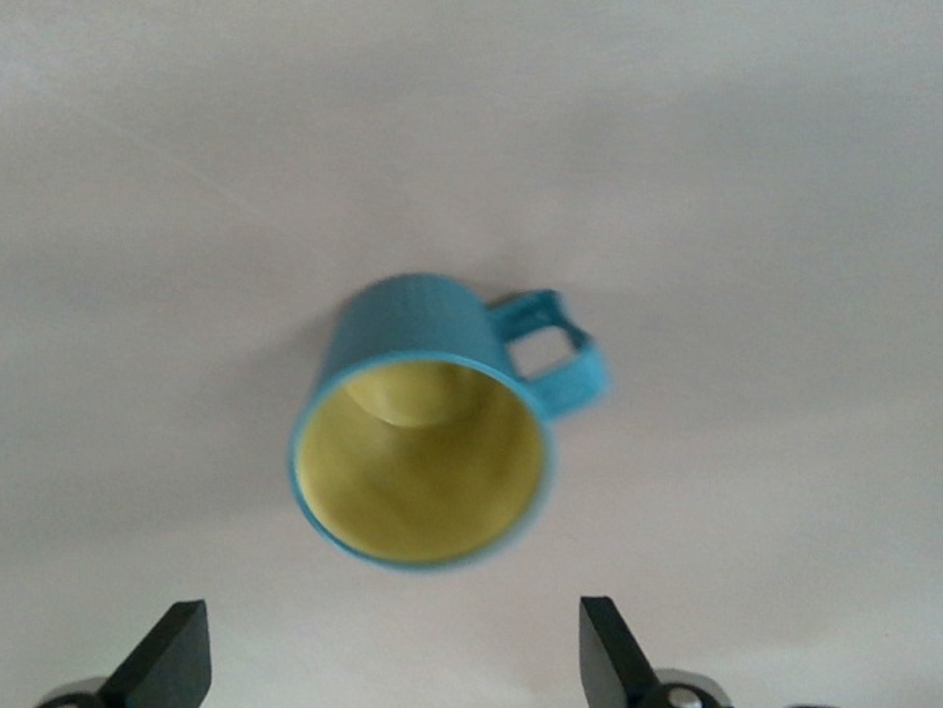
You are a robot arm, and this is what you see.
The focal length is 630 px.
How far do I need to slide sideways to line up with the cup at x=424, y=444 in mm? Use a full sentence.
Laterally, the cup at x=424, y=444 lies away from the gripper tips by 7 mm to the right.

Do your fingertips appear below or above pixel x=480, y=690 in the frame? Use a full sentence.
In the frame, the fingertips are above pixel x=480, y=690.

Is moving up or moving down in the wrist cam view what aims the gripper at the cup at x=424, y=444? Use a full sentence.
For pointing at the cup at x=424, y=444, the required shift in the wrist image is up.

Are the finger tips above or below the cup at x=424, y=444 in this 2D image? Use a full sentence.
The finger tips appear below the cup at x=424, y=444 in the 2D image.

